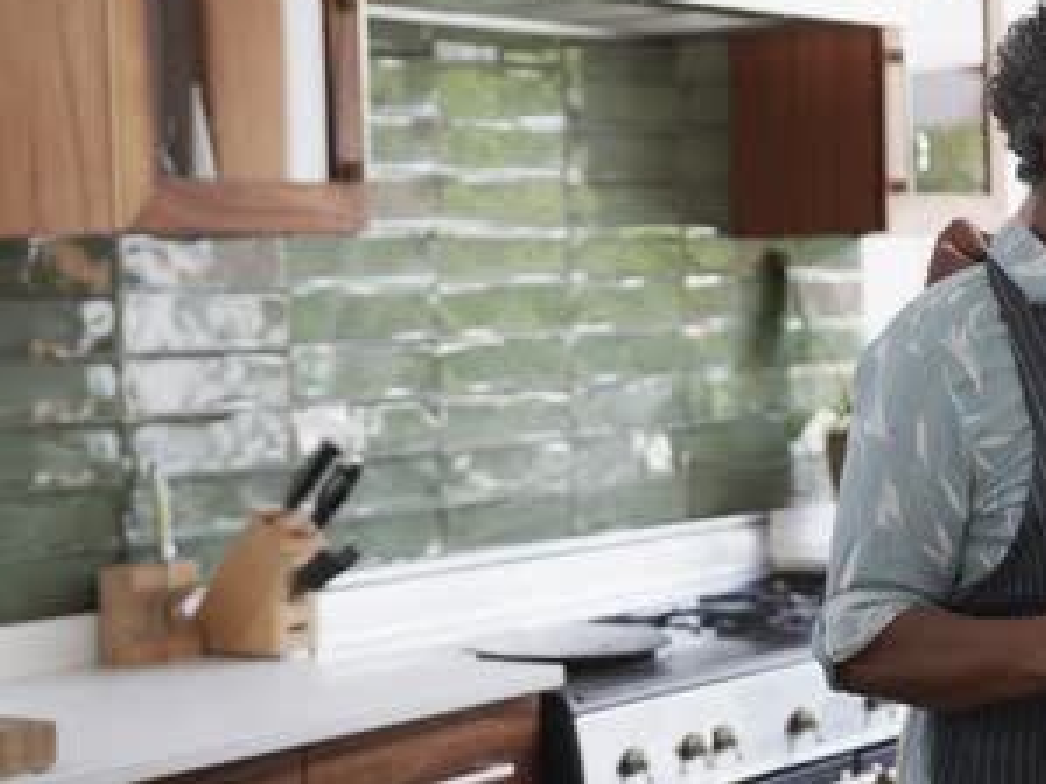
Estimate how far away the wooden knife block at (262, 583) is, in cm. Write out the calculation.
Opposite edges: (263, 509), (263, 658)
True size ≈ 21.9 cm
Size in the image = 658 − 509 = 149 px
Focal length ≈ 2470 px
Distance = focal length × true size / size in the image = 2470 × 21.9 / 149 = 363.0 cm
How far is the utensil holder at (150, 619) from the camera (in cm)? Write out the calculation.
Opposite edges: (150, 561), (150, 665)
True size ≈ 15.2 cm
Size in the image = 665 − 561 = 104 px
Distance = focal length × true size / size in the image = 2470 × 15.2 / 104 = 361.0 cm
